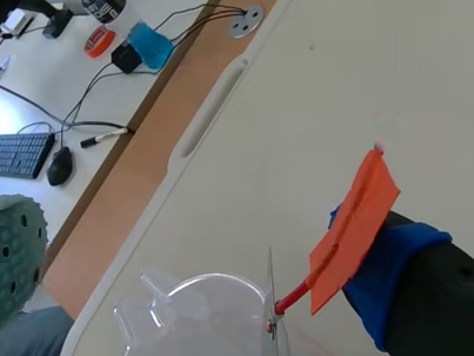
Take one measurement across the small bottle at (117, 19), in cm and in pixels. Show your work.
Physical size ≈ 5.5 cm
Edge pixels: (110, 27), (131, 7)
Apparent size = sqrt((131 - 110)^2 + (27 - 7)^2) = 29 px
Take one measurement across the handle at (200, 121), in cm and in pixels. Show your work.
Physical size ≈ 12.8 cm
Edge pixels: (169, 172), (242, 57)
Apparent size = sqrt((242 - 169)^2 + (172 - 57)^2) = 136 px
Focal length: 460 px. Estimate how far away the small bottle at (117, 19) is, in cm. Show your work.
Depth = focal length * physical size / apparent size = 460 * 5.5 / 29 = 87.2 cm
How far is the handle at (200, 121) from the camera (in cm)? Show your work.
Depth = focal length * physical size / apparent size = 460 * 12.8 / 136 = 43.3 cm
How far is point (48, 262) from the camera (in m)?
0.85
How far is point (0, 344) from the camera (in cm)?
106.6
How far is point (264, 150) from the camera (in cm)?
35.3
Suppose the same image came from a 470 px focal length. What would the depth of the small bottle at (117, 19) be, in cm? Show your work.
Depth = focal length * physical size / apparent size = 470 * 5.5 / 29 = 89.1 cm
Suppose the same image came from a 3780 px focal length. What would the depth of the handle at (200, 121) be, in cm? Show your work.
Depth = focal length * physical size / apparent size = 3780 * 12.8 / 136 = 355.8 cm
